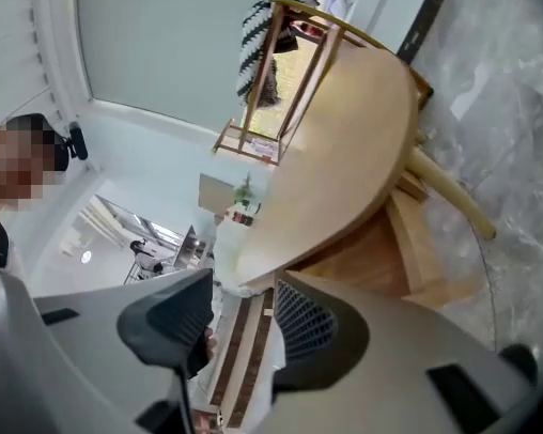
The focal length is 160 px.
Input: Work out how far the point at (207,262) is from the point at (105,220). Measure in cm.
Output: 522.1
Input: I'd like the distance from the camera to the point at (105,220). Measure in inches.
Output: 155.3
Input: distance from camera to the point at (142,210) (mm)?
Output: 2394
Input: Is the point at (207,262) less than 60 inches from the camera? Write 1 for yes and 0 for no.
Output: 0
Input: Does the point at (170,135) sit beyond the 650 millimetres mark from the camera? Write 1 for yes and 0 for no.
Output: 1
